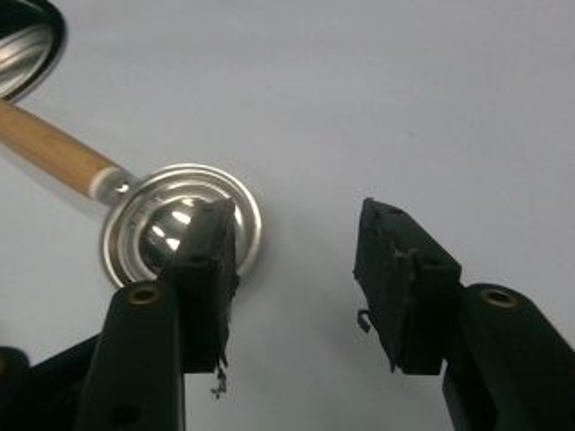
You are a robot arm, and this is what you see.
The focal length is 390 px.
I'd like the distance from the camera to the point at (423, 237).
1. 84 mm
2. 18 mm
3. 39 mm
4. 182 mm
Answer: 1
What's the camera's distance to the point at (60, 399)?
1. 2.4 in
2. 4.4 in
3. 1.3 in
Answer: 1
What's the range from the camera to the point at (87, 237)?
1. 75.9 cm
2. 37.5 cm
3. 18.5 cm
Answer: 3
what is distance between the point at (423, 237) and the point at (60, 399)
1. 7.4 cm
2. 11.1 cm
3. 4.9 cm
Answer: 1
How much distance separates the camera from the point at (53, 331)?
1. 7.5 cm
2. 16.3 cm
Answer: 2
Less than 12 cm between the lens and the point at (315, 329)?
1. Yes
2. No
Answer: 2
